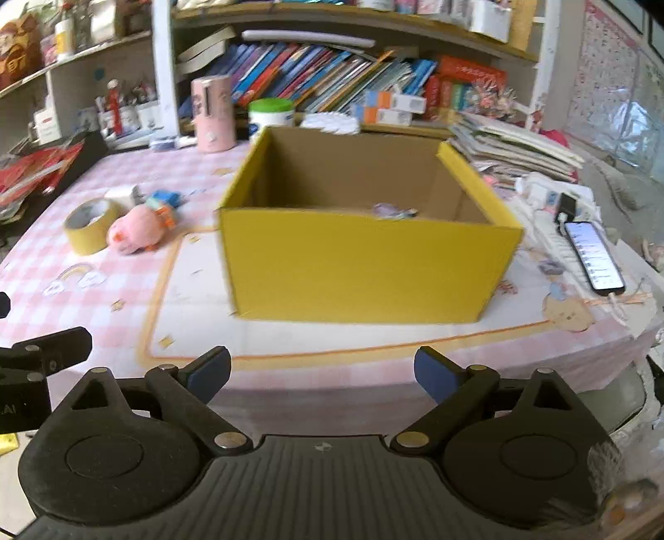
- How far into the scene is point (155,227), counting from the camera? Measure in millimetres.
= 335
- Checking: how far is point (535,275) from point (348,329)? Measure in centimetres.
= 28.7
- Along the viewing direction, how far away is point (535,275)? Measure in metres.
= 0.355
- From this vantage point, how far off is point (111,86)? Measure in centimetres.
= 50.3
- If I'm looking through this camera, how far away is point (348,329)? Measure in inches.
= 11.1
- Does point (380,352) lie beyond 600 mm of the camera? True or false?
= false
